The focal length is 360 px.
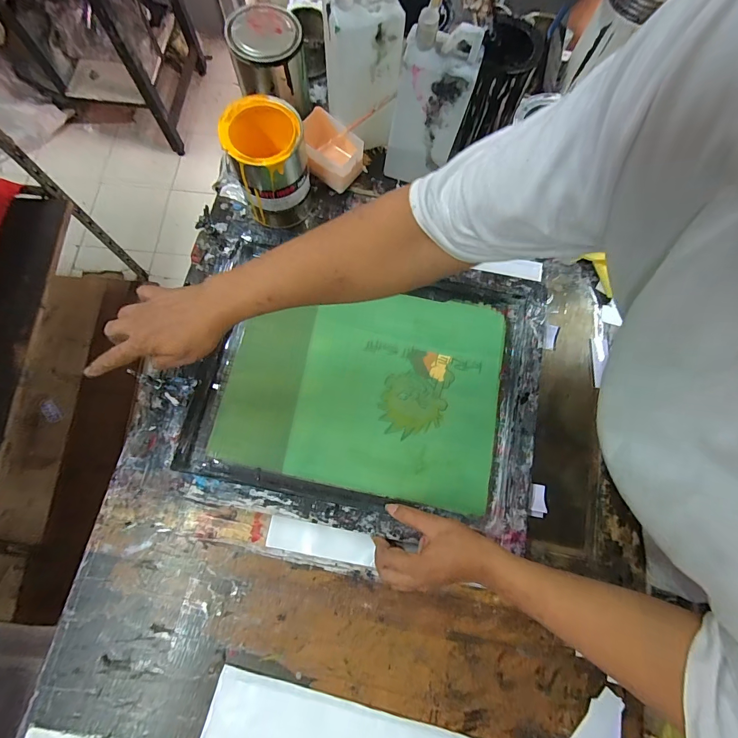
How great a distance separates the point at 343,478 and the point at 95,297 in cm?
150.0

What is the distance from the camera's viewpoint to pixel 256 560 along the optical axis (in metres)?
0.489

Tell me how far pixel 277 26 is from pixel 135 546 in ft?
2.494

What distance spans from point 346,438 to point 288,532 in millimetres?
148

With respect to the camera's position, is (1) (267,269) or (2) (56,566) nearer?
(1) (267,269)

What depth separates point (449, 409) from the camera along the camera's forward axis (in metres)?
0.548

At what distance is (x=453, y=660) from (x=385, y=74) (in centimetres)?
79.3

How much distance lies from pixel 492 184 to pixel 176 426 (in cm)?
47.0

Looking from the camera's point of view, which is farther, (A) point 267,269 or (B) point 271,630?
(B) point 271,630

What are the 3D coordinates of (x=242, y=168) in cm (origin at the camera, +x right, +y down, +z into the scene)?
(-17.3, -27.4, 49.8)

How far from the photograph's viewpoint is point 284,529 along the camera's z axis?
1.630ft

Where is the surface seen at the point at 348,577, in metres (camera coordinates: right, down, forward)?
(-0.027, 0.278, 0.487)

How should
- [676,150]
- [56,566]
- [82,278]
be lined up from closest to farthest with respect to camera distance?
[676,150] < [56,566] < [82,278]

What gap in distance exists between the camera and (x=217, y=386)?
53.9 cm

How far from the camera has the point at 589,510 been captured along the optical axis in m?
0.537

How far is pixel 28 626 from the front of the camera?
115.4cm

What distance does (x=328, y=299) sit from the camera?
38.0cm

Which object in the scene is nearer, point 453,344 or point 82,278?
point 453,344

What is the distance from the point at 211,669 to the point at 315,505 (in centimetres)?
23.5

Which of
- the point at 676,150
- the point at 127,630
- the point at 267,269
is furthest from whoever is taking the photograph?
the point at 127,630

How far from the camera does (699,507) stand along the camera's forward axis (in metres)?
0.271

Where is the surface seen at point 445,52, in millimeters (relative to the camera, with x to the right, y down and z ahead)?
(91, -377, 435)

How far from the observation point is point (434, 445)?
1.754 ft
